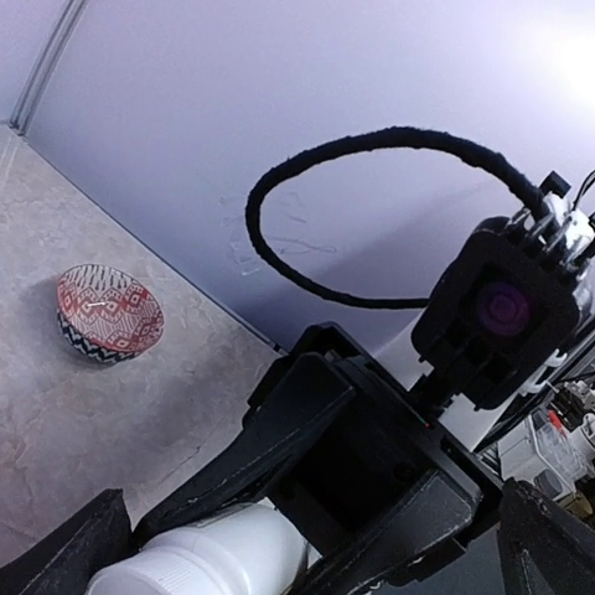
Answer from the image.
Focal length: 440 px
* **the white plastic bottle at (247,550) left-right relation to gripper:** Left
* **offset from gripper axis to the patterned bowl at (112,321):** Left by 0.21 m; down by 0.13 m
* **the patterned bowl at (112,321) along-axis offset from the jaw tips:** 0.33 m
